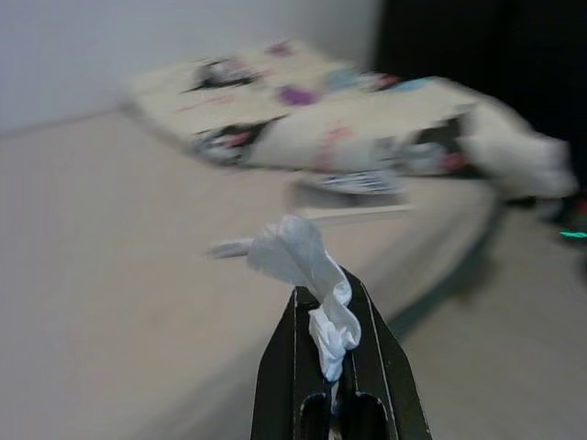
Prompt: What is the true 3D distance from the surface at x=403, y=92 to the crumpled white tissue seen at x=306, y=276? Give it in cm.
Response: about 85.3 cm

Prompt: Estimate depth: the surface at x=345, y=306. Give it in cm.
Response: about 8.1 cm

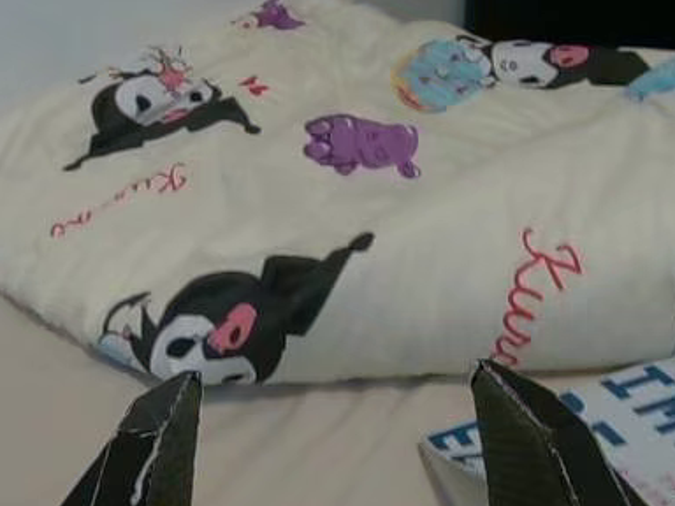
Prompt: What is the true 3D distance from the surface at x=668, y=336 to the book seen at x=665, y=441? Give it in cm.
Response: about 8.7 cm

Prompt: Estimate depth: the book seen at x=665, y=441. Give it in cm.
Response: about 41.3 cm

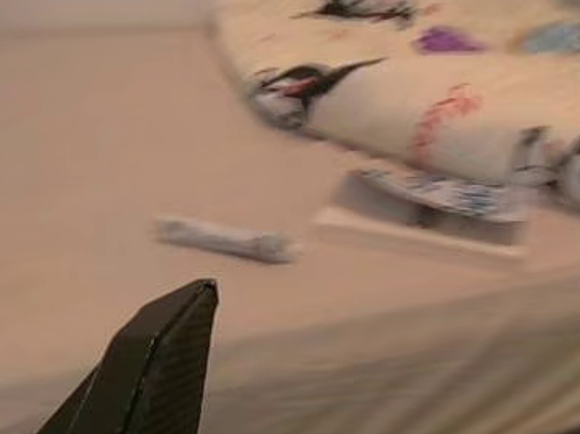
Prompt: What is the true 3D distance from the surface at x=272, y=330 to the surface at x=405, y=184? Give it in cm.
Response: about 24.4 cm

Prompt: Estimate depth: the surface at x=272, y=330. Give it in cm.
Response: about 53.3 cm

